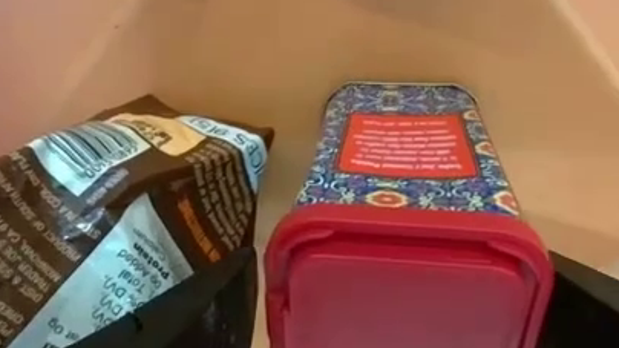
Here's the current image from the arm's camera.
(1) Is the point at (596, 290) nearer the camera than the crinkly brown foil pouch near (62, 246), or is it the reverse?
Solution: point at (596, 290)
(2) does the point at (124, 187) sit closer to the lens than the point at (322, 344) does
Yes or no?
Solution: No.
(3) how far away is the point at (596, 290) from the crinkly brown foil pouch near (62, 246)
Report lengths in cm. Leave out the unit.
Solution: 10
